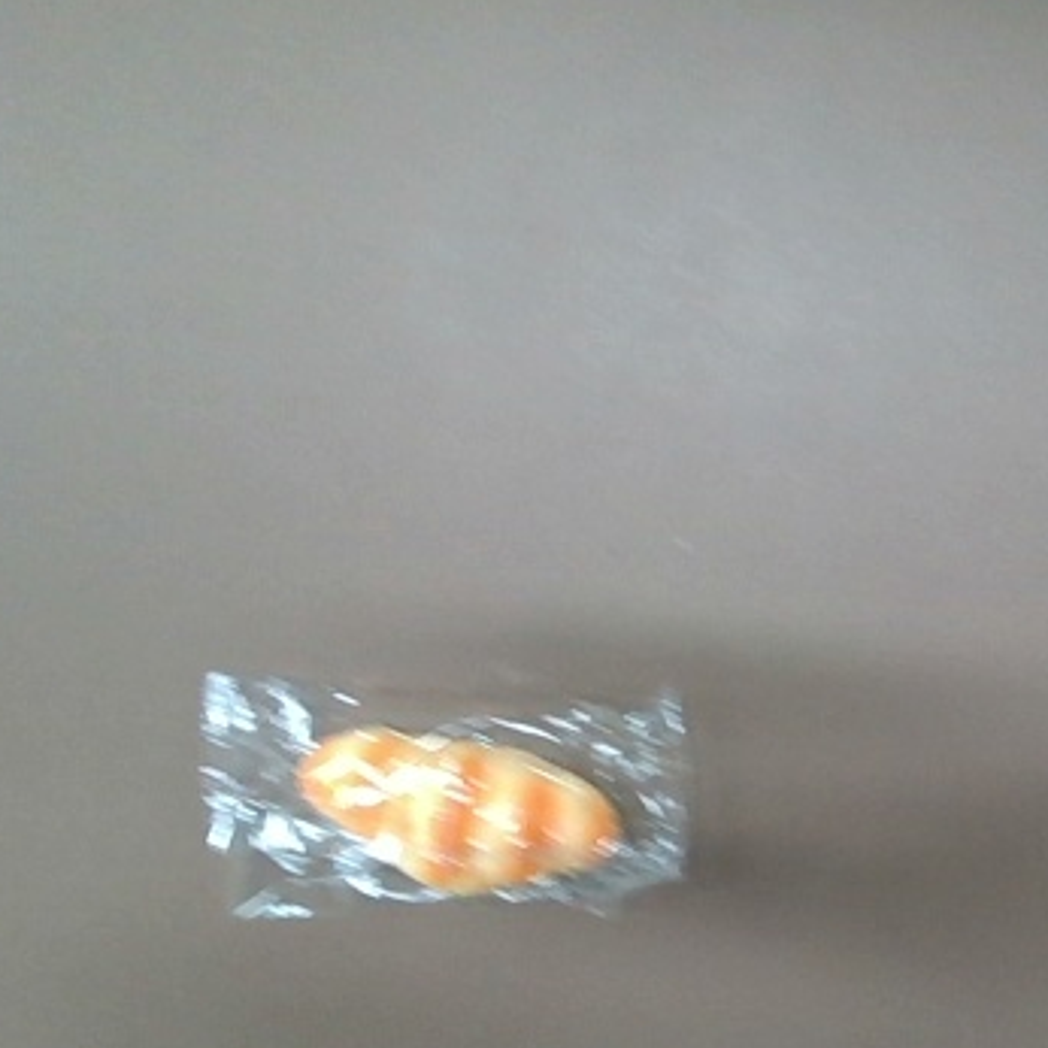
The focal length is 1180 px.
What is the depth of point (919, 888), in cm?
51.6
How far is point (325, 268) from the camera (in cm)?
47.7
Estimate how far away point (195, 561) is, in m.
0.50
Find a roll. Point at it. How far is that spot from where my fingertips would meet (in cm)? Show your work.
Where the fingertips would meet: pixel (602, 1032), depth ≈ 16.3 cm
Roll: pixel (455, 807), depth ≈ 47.6 cm
Forward = object depth - fingertip depth = 47.6 - 16.3 = 31.3 cm
Right of the fingertips ≈ -8.3 cm
Down from the fingertips ≈ 0.9 cm
Total distance = √(forward² + right² + down²) = √(31.3² + (-8.3)² + 0.9²) = 32.4 cm
